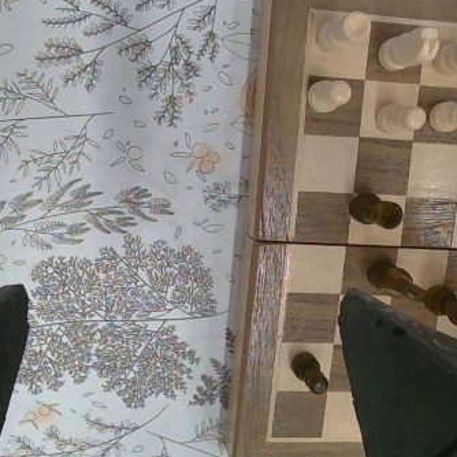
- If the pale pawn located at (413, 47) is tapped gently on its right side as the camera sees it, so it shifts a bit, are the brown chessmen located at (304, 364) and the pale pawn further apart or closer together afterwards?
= closer together
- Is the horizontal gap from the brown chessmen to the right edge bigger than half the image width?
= no
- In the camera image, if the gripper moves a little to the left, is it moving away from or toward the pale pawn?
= away from
